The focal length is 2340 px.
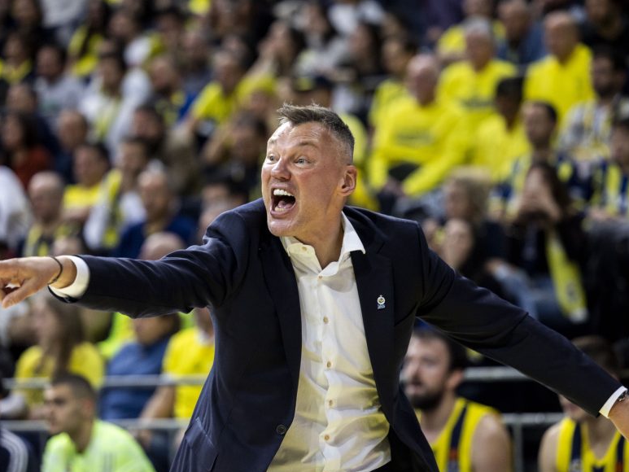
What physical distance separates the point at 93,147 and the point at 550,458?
1054cm

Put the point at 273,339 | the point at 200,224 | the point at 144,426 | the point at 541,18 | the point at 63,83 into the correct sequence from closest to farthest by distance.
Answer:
the point at 273,339 < the point at 144,426 < the point at 200,224 < the point at 541,18 < the point at 63,83

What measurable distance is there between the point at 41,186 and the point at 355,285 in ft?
42.4

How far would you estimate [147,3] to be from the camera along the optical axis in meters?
29.0

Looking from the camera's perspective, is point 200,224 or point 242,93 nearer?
point 200,224

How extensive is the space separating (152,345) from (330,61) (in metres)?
8.51

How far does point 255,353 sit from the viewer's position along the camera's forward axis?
7.48 metres

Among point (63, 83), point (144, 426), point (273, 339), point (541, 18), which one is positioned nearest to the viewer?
point (273, 339)

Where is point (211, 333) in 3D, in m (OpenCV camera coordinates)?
(-0.68, 0.64, 15.41)

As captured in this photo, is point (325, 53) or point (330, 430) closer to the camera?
point (330, 430)

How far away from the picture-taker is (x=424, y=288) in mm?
7914

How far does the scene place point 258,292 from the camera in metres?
7.54

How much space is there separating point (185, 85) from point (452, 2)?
306 centimetres

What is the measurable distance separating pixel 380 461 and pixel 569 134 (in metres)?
10.7

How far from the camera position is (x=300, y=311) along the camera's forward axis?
767 centimetres

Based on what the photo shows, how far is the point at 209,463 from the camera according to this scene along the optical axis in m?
7.39

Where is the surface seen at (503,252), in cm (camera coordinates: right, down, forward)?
(133, 12, 1642)

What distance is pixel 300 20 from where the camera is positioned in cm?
2662

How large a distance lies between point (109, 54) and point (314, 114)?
1719cm

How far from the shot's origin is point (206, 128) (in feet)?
77.6

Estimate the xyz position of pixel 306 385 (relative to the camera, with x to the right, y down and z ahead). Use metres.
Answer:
(-0.03, 0.49, 7.70)

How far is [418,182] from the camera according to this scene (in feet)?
64.2
